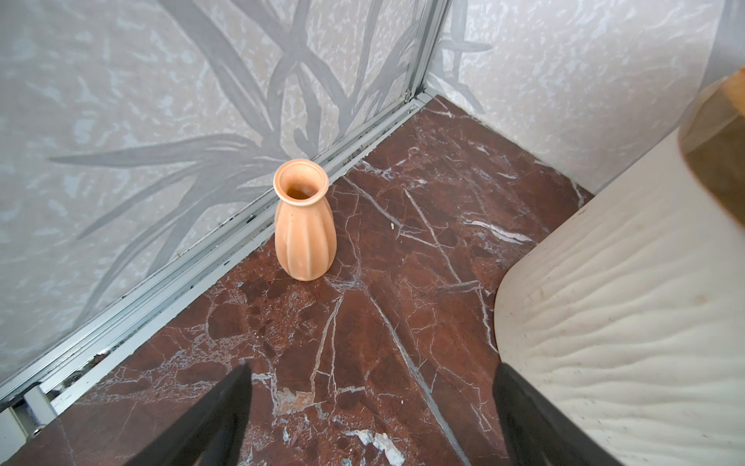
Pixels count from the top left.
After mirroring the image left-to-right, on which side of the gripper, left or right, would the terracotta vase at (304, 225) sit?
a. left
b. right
b
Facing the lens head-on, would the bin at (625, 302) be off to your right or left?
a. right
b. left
b
